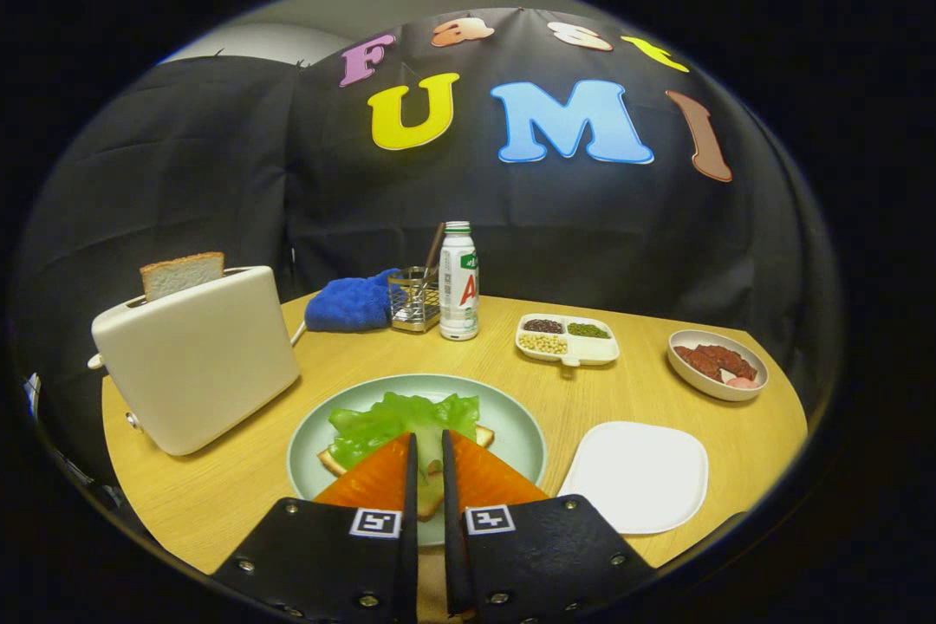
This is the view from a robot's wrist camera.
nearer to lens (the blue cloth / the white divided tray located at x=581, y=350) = the white divided tray
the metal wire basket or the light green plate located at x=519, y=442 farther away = the metal wire basket
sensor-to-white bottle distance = 0.43 m
